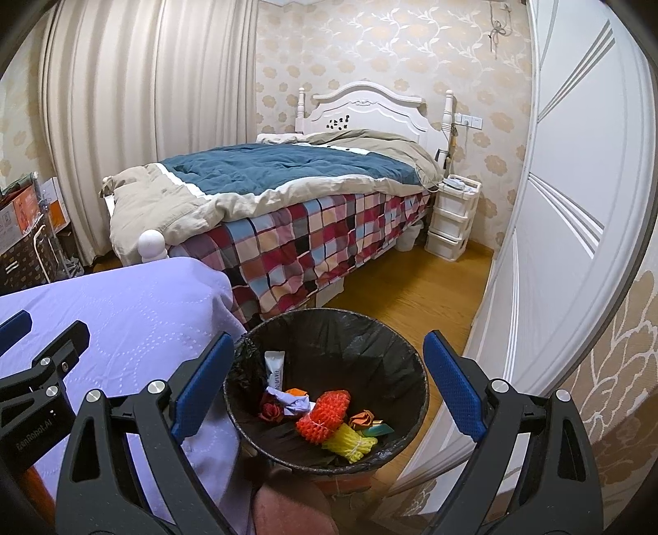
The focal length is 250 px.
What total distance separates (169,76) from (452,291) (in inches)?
103.46

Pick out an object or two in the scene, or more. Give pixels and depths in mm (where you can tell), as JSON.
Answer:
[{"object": "purple-covered worktop", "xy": [135, 312], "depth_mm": 270}, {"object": "orange foam net", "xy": [324, 415]}]

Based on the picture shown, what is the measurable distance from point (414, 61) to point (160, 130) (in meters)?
2.11

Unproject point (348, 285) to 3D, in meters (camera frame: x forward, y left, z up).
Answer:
(1.413, -0.106, -0.109)

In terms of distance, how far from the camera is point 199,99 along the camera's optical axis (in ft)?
5.36

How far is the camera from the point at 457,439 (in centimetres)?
31.1

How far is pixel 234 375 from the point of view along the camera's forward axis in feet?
0.98

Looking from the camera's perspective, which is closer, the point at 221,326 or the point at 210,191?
the point at 221,326

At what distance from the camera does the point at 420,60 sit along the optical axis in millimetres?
1438

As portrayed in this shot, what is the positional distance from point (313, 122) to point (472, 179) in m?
1.63

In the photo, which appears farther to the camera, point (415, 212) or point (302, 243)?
point (415, 212)

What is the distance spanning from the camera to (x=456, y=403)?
0.08 metres

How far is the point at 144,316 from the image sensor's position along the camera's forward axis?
267 millimetres

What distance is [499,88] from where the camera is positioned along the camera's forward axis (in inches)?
46.63

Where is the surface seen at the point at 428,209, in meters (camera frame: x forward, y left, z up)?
(1.705, -0.716, 0.408)

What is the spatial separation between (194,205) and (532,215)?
879 millimetres

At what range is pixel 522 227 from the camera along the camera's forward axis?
65.2 centimetres

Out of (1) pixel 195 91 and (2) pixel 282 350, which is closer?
(2) pixel 282 350
